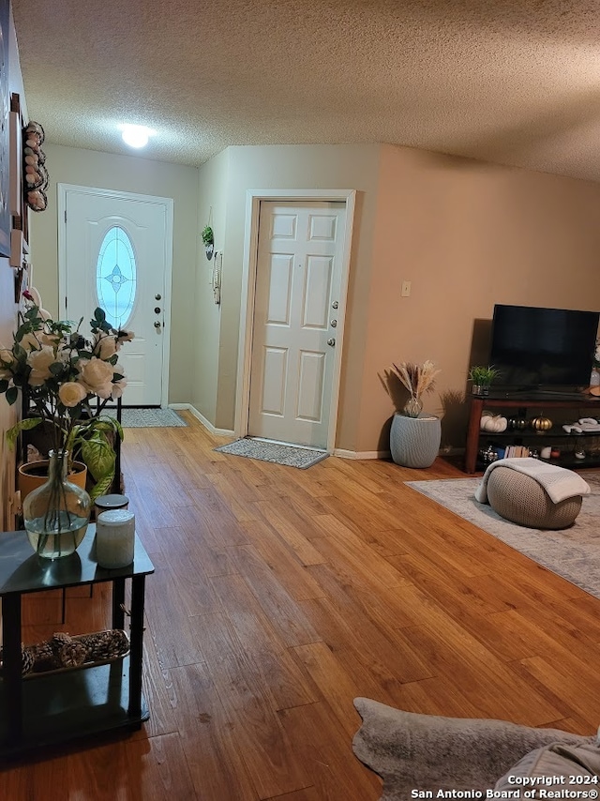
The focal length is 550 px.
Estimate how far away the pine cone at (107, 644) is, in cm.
156.0
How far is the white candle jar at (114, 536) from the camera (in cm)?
139.1
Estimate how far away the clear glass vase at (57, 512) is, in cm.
137.9
